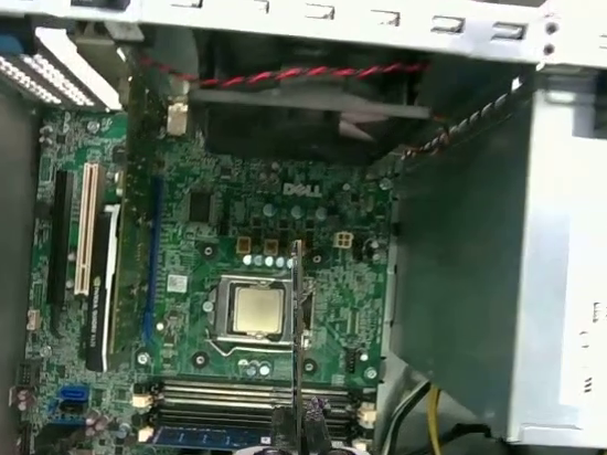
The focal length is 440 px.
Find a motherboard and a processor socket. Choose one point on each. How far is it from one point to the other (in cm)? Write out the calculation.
Motherboard: pixel (159, 316), depth: about 30.0 cm
Processor socket: pixel (253, 310), depth: about 29.7 cm
Difference in the image plane: about 6.5 cm
Depth difference = 30.0 - 29.7 = 0.3 cm
Total distance = sqrt(difference in the image plane^2 + depth difference^2) = sqrt(6.5^2 + 0.3^2) = 6.5 cm
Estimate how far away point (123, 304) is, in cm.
23.8
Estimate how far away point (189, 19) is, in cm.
14.4
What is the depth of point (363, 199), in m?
0.305
